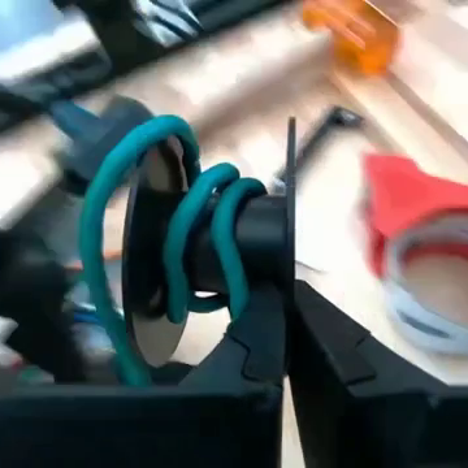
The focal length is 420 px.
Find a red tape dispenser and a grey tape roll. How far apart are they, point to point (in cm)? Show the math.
Red tape dispenser: at (432, 215), depth ≈ 24.7 cm
Grey tape roll: at (436, 333), depth ≈ 23.0 cm
Difference in the image plane ≈ 6.6 cm
Depth difference = 24.7 − 23.0 = 1.7 cm
Total distance = √(difference in the image plane² + depth difference²) = √(6.6² + 1.7²) = 6.8 cm
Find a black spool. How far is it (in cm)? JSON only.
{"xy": [264, 221], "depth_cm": 10.8}
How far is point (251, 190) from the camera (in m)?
0.115
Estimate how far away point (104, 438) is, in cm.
3.5
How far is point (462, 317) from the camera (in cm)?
26.4
